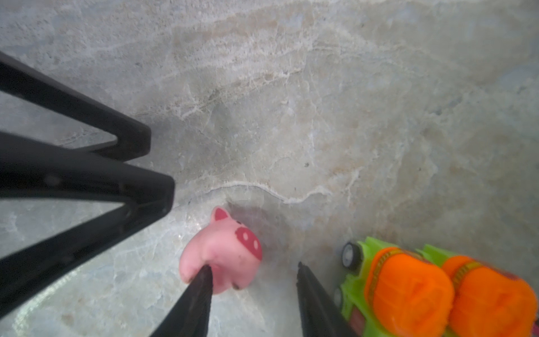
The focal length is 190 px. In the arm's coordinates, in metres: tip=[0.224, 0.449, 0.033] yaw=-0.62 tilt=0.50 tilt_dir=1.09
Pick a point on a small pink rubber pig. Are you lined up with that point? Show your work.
Small pink rubber pig: pixel (225, 246)
Where the gripper would land: (253, 276)
Offset right in the picture ≈ -0.011 m
Offset up in the picture ≈ 0.018 m
Picture right, in the arm's axes = (cos(yaw), sin(yaw)) = (cos(-0.62), sin(-0.62)) = (0.814, -0.581)
Picture up, in the arm's axes = (-sin(yaw), cos(yaw)) = (0.581, 0.814)
Move = offset right * picture right + offset up * picture up = -0.011 * (0.814, -0.581) + 0.018 * (0.581, 0.814) = (0.002, 0.021) m
Goal = tip + move = (0.224, 0.449) + (0.002, 0.021) = (0.226, 0.470) m
Length of the move = sqrt(0.002^2 + 0.021^2) = 0.021 m
Lined up (within 0.02 m)? 0.021 >= 0.02, so no
